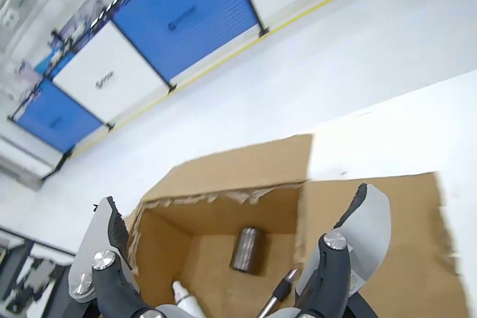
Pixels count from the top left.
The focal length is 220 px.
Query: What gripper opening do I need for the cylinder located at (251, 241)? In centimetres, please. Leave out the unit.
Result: 5.5
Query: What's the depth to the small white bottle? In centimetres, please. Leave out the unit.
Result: 40.2
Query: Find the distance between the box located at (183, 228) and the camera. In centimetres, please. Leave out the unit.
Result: 46.6
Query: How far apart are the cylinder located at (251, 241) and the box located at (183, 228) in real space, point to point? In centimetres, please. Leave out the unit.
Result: 16.0
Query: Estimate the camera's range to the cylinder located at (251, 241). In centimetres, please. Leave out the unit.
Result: 38.2
